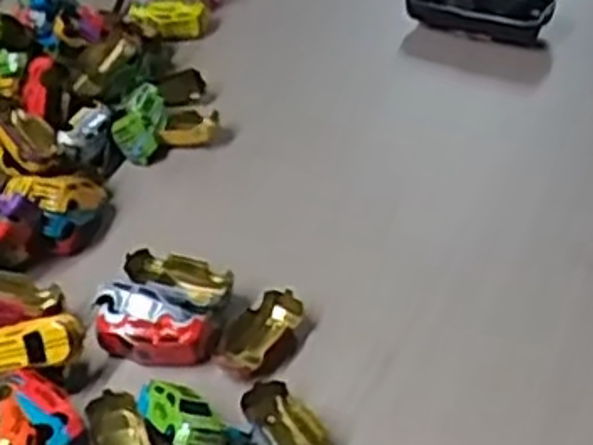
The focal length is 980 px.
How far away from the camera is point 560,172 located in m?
0.72

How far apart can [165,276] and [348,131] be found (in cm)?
18.6

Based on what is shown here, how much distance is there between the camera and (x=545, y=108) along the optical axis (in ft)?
2.45

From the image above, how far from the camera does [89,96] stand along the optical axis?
71.4 centimetres

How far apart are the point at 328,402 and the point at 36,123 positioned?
11.60 inches

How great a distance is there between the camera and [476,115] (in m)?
0.74

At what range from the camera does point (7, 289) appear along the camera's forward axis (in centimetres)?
57.1

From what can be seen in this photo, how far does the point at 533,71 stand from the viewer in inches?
29.92

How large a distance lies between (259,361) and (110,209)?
173mm

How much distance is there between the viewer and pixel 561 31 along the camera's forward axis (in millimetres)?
775

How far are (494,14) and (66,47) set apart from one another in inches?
12.90

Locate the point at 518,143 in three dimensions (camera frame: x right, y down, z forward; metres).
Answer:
(0.159, -0.055, 0.726)

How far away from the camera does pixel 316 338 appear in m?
0.56

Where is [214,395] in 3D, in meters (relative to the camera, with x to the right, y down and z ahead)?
(-0.046, 0.097, 0.539)

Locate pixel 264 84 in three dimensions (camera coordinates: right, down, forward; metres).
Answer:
(-0.025, -0.102, 0.752)

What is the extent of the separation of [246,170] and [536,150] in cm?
21.1

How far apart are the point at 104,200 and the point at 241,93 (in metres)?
0.14

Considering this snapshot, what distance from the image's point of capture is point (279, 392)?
1.699 ft
